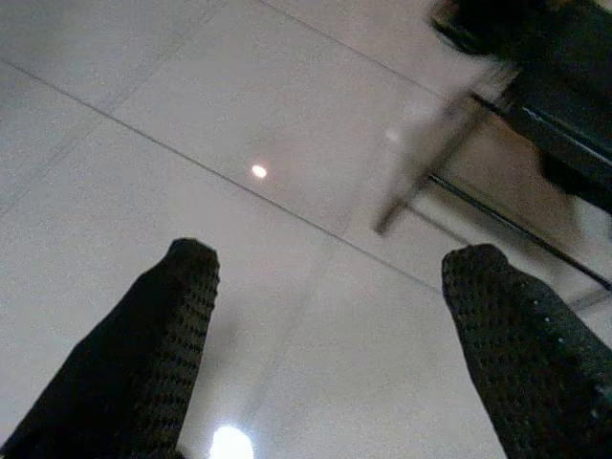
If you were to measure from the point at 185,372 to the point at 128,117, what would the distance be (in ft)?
2.729

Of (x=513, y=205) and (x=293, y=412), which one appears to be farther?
(x=513, y=205)

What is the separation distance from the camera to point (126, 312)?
6.9 cm

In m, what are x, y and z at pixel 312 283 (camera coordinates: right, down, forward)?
(0.011, 0.110, 0.730)

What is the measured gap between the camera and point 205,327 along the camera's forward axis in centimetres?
9.1

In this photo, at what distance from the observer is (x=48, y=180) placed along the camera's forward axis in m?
0.694

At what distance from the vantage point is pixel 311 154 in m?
0.846

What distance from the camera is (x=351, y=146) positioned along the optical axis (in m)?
0.874

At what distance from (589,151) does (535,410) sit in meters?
0.566

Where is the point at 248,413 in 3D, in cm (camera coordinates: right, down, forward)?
(-9.2, 29.7, 60.9)

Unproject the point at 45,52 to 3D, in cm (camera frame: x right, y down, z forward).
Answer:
(-55.8, -37.0, 82.7)

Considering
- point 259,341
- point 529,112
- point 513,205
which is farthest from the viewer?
point 513,205

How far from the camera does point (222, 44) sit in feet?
2.961

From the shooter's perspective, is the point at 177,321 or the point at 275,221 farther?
the point at 275,221

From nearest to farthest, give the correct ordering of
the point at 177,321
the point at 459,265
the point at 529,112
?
the point at 177,321 → the point at 459,265 → the point at 529,112

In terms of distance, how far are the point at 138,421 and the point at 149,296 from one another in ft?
0.070

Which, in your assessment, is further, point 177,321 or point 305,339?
point 305,339

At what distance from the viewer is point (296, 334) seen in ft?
2.233

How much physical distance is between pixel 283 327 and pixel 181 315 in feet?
2.063

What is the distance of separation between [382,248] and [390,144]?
0.257 metres

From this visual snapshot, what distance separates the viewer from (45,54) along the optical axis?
824 millimetres

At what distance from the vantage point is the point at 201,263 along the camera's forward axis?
8.6 centimetres

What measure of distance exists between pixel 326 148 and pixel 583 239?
25.59 inches
